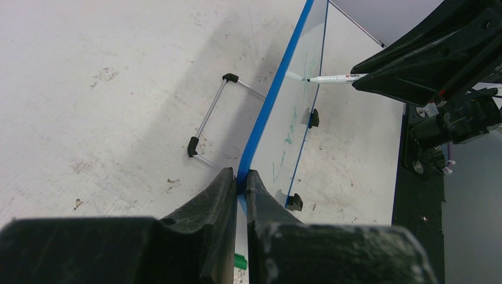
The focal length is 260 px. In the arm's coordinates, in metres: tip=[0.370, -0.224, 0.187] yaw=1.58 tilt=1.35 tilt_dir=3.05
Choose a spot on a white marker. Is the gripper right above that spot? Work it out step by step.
White marker: at (338, 79)
Spot straight below the gripper: (179, 218)
Error right in the picture ≈ 0.123 m
Error up in the picture ≈ 0.136 m
Picture right, in the arm's axes = (cos(yaw), sin(yaw)) = (cos(1.58), sin(1.58)) = (-0.009, 1.000)
Picture up, in the arm's axes = (-sin(yaw), cos(yaw)) = (-1.000, -0.009)
Move = error right · picture right + error up · picture up = 0.123 · (-0.009, 1.000) + 0.136 · (-1.000, -0.009) = (-0.137, 0.122) m
Target = tip + move = (0.370, -0.224) + (-0.137, 0.122) = (0.233, -0.102) m
Distance to move = √((-0.137)² + 0.122²) = 0.183 m
Lined up (within 0.02 m)? 0.183 ≥ 0.02, so no
